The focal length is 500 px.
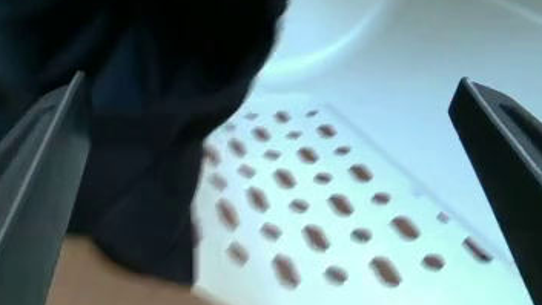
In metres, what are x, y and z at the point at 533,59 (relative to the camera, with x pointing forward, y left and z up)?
(0.381, -0.197, 0.071)

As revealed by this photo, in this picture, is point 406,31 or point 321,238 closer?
point 321,238

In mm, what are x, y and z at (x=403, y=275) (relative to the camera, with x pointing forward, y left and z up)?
(312, -80, -74)

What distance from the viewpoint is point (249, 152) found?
389 millimetres

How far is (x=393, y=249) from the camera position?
32.9 centimetres

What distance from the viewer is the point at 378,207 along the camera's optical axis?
360 millimetres

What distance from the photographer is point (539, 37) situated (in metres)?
0.386

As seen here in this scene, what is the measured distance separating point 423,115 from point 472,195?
87mm

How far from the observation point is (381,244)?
0.332 metres

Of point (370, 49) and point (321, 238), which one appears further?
point (370, 49)

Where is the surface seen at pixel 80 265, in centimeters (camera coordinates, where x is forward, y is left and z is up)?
(56.5, 22.0, -13.1)

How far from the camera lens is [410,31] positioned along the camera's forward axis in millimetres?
480

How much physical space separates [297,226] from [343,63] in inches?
9.10

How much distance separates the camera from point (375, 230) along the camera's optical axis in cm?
34.0

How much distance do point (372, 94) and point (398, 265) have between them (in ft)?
0.644

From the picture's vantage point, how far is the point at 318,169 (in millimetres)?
392

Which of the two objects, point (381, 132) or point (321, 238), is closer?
point (321, 238)

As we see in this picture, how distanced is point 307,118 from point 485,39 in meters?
0.162

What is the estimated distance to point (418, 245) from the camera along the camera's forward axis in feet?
1.095

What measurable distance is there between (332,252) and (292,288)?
0.045 metres

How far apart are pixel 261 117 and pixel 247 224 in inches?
5.90
